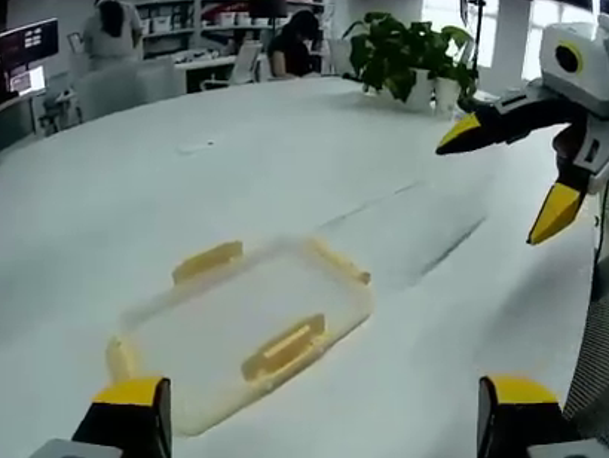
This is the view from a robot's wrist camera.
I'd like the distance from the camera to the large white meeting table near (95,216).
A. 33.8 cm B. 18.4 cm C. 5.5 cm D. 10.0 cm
A
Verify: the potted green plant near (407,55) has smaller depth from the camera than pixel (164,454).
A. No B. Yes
A
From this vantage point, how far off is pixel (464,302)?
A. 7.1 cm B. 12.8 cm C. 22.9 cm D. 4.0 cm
C
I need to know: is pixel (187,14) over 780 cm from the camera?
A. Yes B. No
B
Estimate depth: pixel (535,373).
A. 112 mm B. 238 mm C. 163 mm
C
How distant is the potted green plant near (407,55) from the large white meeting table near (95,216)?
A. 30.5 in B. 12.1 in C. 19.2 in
A
